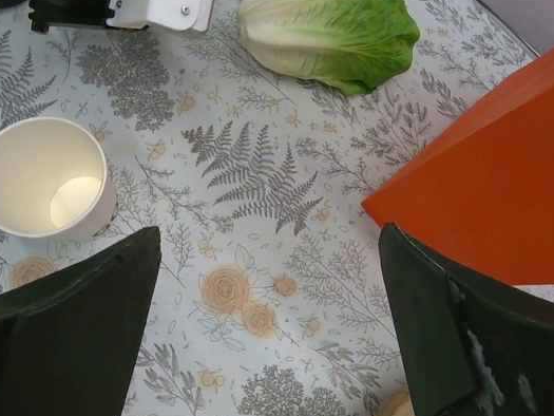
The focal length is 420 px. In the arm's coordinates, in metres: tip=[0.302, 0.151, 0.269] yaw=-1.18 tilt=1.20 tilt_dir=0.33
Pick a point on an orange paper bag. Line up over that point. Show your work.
Orange paper bag: pixel (527, 178)
Where the gripper would land: (233, 288)
Offset right in the image: about 0.149 m
Offset up in the image: about 0.045 m
Image right, in the arm's axes = (cos(yaw), sin(yaw)) = (cos(-1.18), sin(-1.18)) = (0.381, -0.925)
Image up, in the arm's axes = (-sin(yaw), cos(yaw)) = (0.925, 0.381)
Move = offset right * image right + offset up * image up = 0.149 * (0.381, -0.925) + 0.045 * (0.925, 0.381) = (0.098, -0.121) m
Target = tip + move = (0.302, 0.151) + (0.098, -0.121) = (0.400, 0.030) m
Distance to move = sqrt(0.098^2 + (-0.121)^2) = 0.156 m
Lined up before moving (within 0.02 m)? 0.156 >= 0.02, so no
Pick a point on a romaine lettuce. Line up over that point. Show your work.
Romaine lettuce: pixel (331, 25)
Where the gripper would land: (233, 288)
Offset right in the image: about 0.082 m
Offset up in the image: about 0.239 m
Image right, in the arm's axes = (cos(yaw), sin(yaw)) = (cos(-1.18), sin(-1.18)) = (0.381, -0.925)
Image up, in the arm's axes = (-sin(yaw), cos(yaw)) = (0.925, 0.381)
Move = offset right * image right + offset up * image up = 0.082 * (0.381, -0.925) + 0.239 * (0.925, 0.381) = (0.252, 0.015) m
Target = tip + move = (0.302, 0.151) + (0.252, 0.015) = (0.554, 0.166) m
Distance to move = sqrt(0.252^2 + 0.015^2) = 0.252 m
Lined up before moving (within 0.02 m)? 0.252 >= 0.02, so no
